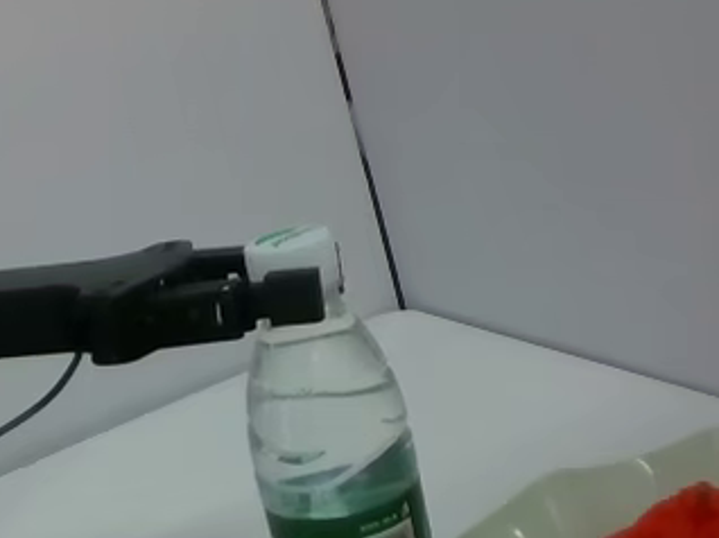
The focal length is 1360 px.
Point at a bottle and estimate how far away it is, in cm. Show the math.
Location: (331, 441)
Edges: (261, 490), (415, 457)
Apparent size = √((415 - 261)² + (490 - 457)²) = 157 px
Actual size ≈ 5.8 cm
Distance from the camera = focal length × actual size / apparent size = 1360 × 5.8 / 157 = 50.2 cm
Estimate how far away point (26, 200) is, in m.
0.867
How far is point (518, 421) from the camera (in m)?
0.755
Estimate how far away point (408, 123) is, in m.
0.881
